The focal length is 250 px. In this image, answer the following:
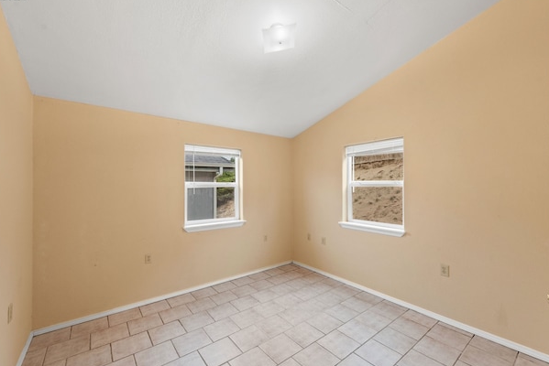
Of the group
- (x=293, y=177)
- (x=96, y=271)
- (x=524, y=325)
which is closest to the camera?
(x=524, y=325)

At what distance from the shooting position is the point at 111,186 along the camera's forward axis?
2.54 meters

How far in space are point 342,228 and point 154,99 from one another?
8.82 ft

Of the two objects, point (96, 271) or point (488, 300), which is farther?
point (96, 271)

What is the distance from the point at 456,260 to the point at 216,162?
2925mm

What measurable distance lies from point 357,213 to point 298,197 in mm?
1049

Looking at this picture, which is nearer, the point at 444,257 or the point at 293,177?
the point at 444,257

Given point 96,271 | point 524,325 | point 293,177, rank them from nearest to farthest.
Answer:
point 524,325
point 96,271
point 293,177

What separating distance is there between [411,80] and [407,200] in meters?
1.27

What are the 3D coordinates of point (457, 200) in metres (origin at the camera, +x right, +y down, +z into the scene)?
(1.70, 0.16, 2.25)

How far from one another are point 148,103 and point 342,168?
2421 mm

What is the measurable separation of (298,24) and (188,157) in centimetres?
196

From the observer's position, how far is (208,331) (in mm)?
2224

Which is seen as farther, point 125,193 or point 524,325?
point 125,193

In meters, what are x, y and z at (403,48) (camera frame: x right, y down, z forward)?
(1.24, -1.29, 2.33)

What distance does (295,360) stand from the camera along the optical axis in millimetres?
1865

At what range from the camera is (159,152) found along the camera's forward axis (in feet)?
9.23

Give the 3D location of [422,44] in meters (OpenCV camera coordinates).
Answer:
(1.41, -1.32, 2.32)

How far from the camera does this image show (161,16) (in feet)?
5.46

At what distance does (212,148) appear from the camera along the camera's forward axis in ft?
10.8

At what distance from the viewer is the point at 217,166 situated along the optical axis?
3426mm

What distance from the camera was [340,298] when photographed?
2.80 m

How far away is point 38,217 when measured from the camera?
221cm
